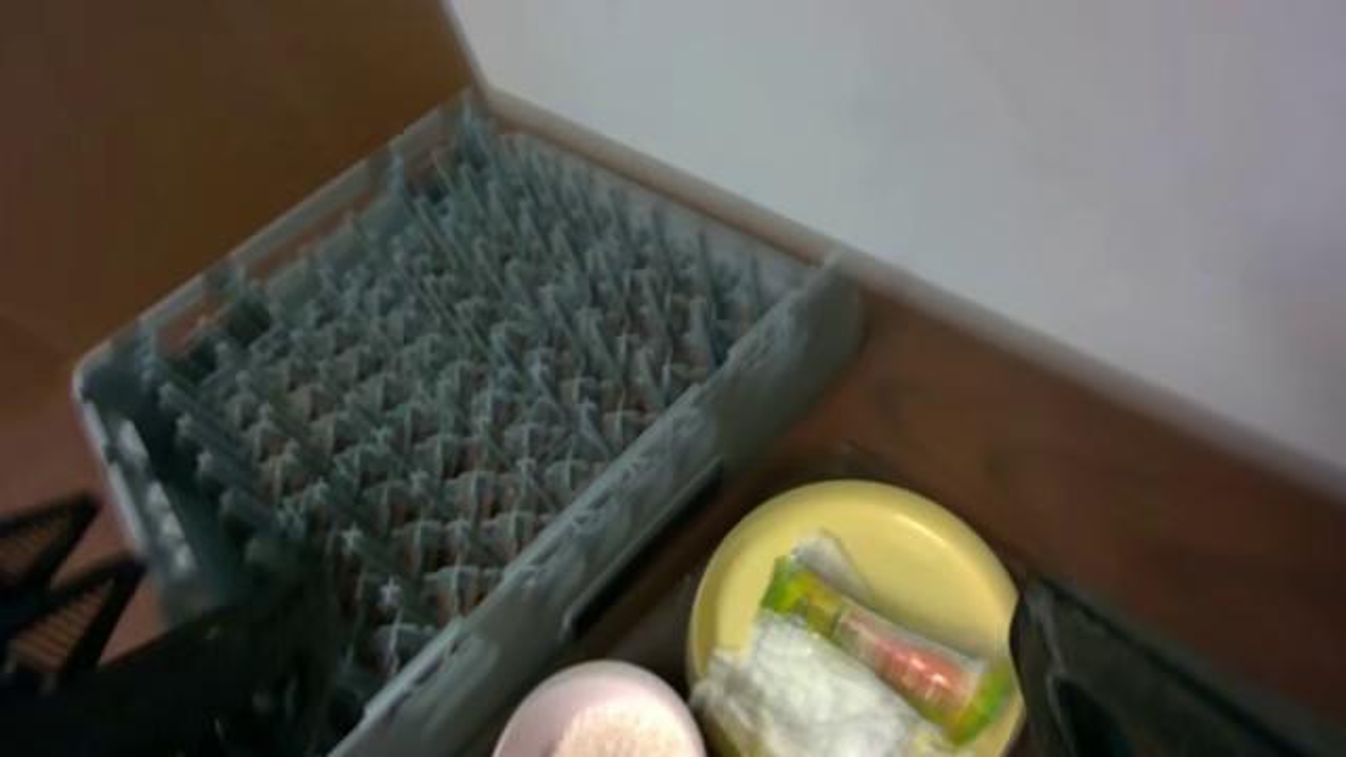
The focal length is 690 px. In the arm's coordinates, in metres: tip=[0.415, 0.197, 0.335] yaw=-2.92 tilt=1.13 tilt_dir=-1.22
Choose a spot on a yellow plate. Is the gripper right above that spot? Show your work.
Yellow plate: at (936, 577)
Spot straight below the gripper: below the picture
Gap right in the picture ≈ 0.080 m
Gap up in the picture ≈ 0.136 m
Picture right, in the arm's axes = (cos(yaw), sin(yaw)) = (cos(-2.92), sin(-2.92)) = (-0.976, -0.220)
Picture up, in the arm's axes = (-sin(yaw), cos(yaw)) = (0.220, -0.976)
Move = gap right * picture right + gap up * picture up = 0.080 * (-0.976, -0.220) + 0.136 * (0.220, -0.976) = (-0.048, -0.150) m
Goal = tip + move = (0.415, 0.197) + (-0.048, -0.150) = (0.367, 0.047) m
Length of the move = sqrt((-0.048)^2 + (-0.150)^2) = 0.157 m
Lined up (within 0.02 m)? 0.157 >= 0.02, so no
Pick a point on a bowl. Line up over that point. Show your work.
Bowl: at (604, 682)
Spot straight below the gripper: below the picture
Gap right in the picture ≈ -0.115 m
Gap up in the picture ≈ 0.077 m
Picture right, in the arm's axes = (cos(yaw), sin(yaw)) = (cos(-2.92), sin(-2.92)) = (-0.976, -0.220)
Picture up, in the arm's axes = (-sin(yaw), cos(yaw)) = (0.220, -0.976)
Move = gap right * picture right + gap up * picture up = -0.115 * (-0.976, -0.220) + 0.077 * (0.220, -0.976) = (0.129, -0.050) m
Goal = tip + move = (0.415, 0.197) + (0.129, -0.050) = (0.544, 0.147) m
Length of the move = sqrt(0.129^2 + (-0.050)^2) = 0.138 m
Lined up already (within 0.02 m)? 0.138 >= 0.02, so no
